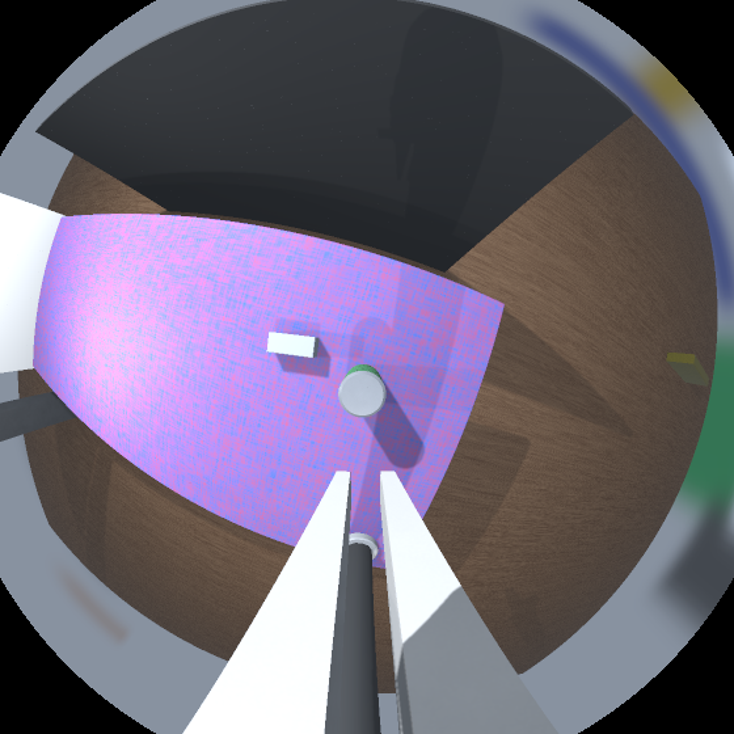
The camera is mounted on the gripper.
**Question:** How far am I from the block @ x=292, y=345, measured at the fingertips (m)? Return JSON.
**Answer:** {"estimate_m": 0.373}

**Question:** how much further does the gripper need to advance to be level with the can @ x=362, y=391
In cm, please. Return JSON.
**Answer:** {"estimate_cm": 26.4}

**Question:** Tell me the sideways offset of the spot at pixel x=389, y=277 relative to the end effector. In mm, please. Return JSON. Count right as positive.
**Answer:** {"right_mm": 46}

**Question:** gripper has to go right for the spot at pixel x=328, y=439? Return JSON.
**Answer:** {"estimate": false}

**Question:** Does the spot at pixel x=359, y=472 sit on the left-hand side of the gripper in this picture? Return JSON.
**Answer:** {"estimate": true}

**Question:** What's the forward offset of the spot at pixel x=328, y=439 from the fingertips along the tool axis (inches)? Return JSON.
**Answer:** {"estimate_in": 15.0}

